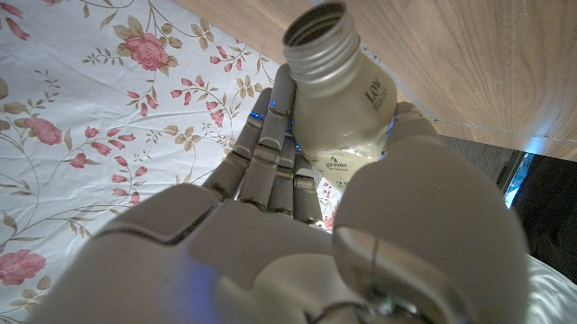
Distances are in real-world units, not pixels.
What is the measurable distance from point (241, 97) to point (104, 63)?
0.242 meters

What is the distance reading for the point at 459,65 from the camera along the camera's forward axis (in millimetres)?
243

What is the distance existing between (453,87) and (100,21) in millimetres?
551

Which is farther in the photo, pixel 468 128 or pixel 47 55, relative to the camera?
pixel 468 128

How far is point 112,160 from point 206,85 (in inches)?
8.61

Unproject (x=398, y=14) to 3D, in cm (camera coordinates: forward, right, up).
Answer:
(19.7, 11.1, 13.9)

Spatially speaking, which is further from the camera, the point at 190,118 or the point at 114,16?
the point at 190,118

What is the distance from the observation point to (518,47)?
184 mm

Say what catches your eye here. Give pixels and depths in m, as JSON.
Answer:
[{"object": "bottle", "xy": [338, 99], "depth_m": 0.107}]

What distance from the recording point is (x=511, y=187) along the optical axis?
1.290m

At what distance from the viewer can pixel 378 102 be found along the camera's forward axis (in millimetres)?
107

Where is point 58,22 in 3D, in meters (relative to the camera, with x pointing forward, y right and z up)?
(0.288, -0.327, 0.194)

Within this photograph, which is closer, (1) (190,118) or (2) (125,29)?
(2) (125,29)

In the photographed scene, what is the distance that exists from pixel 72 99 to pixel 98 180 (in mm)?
131

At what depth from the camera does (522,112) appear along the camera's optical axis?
307mm

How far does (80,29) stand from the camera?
302 mm

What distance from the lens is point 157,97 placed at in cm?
38.0

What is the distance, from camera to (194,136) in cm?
43.8
